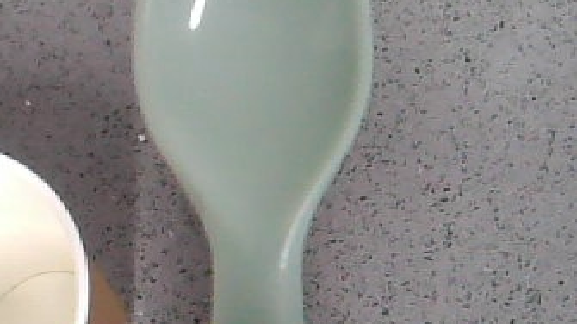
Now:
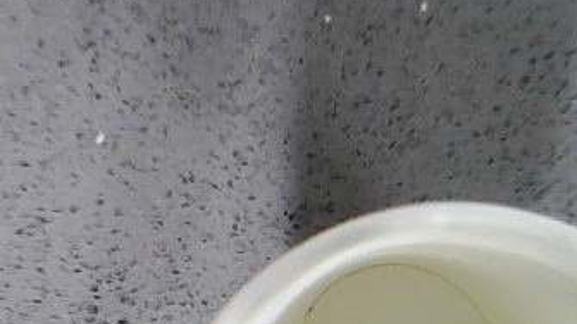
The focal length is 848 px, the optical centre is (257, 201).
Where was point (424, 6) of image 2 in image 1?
[28, 102]
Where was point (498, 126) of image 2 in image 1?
[91, 166]
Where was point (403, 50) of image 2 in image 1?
[19, 136]
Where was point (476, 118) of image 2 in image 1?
[75, 165]
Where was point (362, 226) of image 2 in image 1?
out of view
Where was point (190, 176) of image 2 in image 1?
out of view
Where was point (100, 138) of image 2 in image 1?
out of view
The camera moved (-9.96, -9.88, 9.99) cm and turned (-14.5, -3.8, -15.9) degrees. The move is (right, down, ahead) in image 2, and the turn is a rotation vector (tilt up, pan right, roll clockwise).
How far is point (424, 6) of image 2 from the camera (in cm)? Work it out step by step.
In image 1: (28, 102)
Lens distortion: small
With the camera's turn undone = (28, 102) rotated by (14.5, 3.8, 15.9) degrees = (141, -178)
Disparity in x = 141 - 424 = -283 px
Pixels from centre = 141 - 257 = -116 px
Depth = (focal length * move right - pixels from centre * move ahead) / disparity = (848 * (-9.96) - (-116) * 9.99) / (-283) = (-8446.08 - (-1158.84)) / (-283) = -7287.24 / (-283) = 25.7 cm
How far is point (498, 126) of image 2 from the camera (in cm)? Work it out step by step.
In image 1: (91, 166)
Lens distortion: small
With the camera's turn undone = (91, 166) rotated by (14.5, 3.8, 15.9) degrees = (189, -91)
Disparity in x = 189 - 498 = -309 px
Pixels from centre = 189 - 257 = -68 px
Depth = (focal length * move right - pixels from centre * move ahead) / disparity = (848 * (-9.96) - (-68) * 9.99) / (-309) = (-8446.08 - (-679.32)) / (-309) = -7766.76 / (-309) = 25.1 cm
